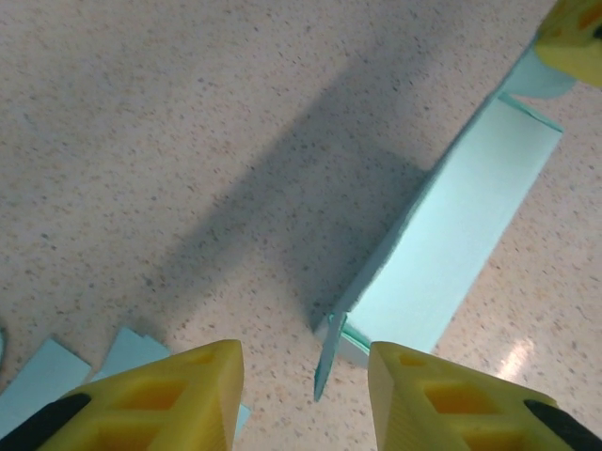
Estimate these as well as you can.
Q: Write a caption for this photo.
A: Yellow gripper fingers near a pale blue-green box on a speckled surface.
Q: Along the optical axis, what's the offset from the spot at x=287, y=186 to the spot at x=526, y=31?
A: ~6.0 cm.
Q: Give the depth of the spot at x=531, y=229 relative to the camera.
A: ~28.2 cm.
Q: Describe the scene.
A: A long, pale blue-green box with open end flaps sits on a light speckled surface, casting a soft shadow to its left. Yellow gripper fingers reach in from the bottom edge, and another yellow object is partly visible at the top right. Some flat pieces of a similar pale blue color lie at the lower left.
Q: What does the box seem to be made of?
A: Thin card or paperboard
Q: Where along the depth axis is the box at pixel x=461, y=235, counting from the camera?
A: ~16.7 cm.
